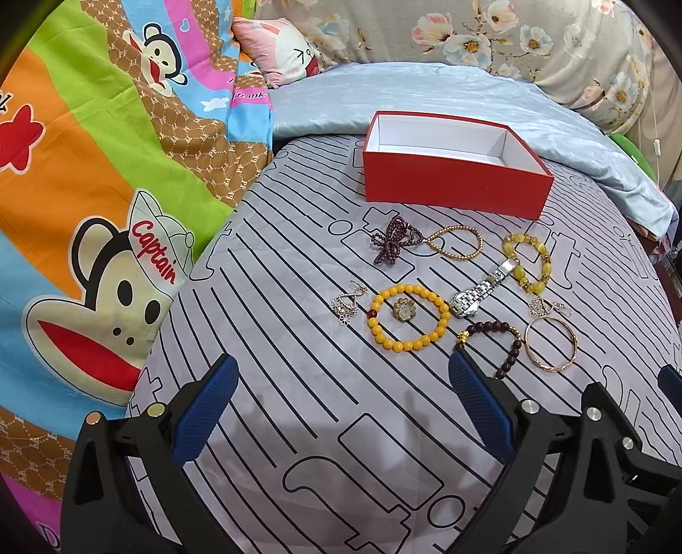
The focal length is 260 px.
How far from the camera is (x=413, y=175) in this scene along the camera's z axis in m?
0.265

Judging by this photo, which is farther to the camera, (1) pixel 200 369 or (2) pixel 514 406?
(1) pixel 200 369

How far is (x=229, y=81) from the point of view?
463mm

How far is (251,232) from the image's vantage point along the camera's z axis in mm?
288

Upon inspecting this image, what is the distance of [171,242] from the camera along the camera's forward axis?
0.256 metres

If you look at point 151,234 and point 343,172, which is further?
point 343,172

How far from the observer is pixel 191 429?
0.065m

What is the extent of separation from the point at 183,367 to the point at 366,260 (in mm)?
197

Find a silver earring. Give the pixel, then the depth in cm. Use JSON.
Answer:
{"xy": [346, 304], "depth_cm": 22.0}

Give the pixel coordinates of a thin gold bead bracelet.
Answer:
(456, 243)

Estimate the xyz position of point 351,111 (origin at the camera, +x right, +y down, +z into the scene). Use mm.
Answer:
(20, -330, 448)

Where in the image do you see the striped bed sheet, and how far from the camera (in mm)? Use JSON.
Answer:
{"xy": [299, 426], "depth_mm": 160}

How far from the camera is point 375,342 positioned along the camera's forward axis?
0.197 meters

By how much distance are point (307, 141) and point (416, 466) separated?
50.5cm

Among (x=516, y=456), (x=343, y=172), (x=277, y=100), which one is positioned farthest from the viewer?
(x=277, y=100)

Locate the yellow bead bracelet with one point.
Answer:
(408, 318)

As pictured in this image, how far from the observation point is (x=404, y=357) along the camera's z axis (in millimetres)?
187

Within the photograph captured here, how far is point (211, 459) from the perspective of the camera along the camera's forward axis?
0.466 ft

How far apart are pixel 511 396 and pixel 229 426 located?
183 mm

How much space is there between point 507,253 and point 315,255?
0.657 feet

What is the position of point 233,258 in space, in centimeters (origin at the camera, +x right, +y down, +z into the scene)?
(-11.4, -1.9, 26.4)

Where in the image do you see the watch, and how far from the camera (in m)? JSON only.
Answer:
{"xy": [482, 288], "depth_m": 0.212}

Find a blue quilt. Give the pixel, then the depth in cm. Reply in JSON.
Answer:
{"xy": [426, 90], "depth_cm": 57.7}
